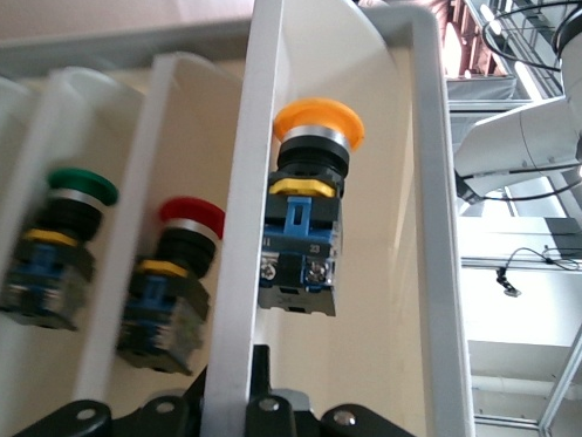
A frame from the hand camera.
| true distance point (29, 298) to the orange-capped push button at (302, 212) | 0.14m. |
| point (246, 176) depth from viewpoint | 0.15m. |
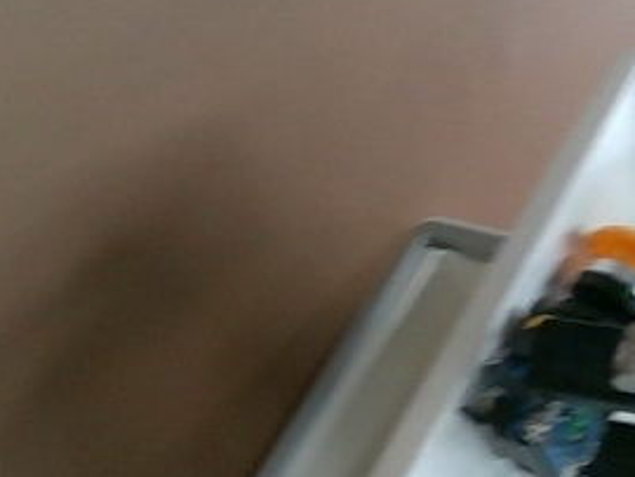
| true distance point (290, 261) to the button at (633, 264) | 0.25m. |
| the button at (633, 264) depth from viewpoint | 0.28m. |
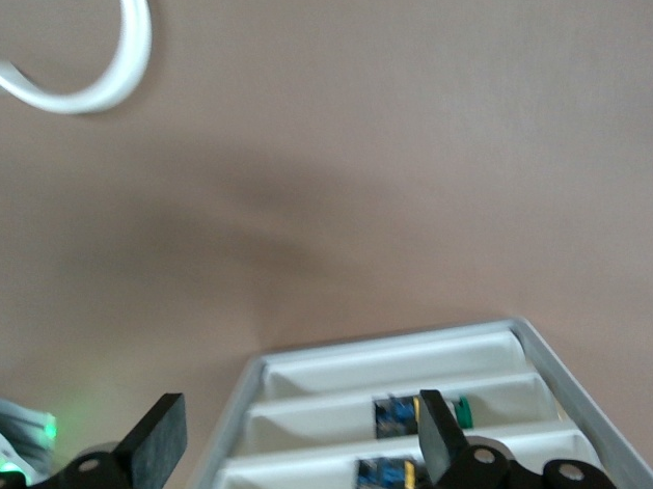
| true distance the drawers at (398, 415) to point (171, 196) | 0.29m. |
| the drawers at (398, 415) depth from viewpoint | 0.32m. |
